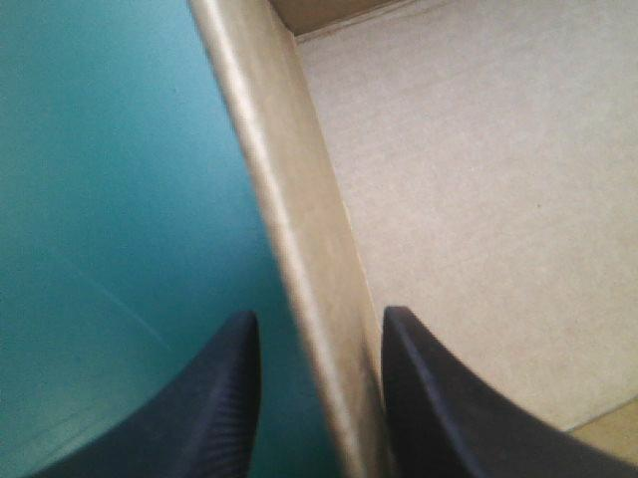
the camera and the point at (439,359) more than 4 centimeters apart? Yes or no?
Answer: yes
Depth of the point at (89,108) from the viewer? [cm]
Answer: 26.8 centimeters
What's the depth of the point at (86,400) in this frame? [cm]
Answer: 25.5 centimeters
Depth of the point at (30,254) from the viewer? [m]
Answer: 0.260 meters
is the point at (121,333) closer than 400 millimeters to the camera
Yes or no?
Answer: yes
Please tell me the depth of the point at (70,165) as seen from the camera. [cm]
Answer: 26.6 centimeters
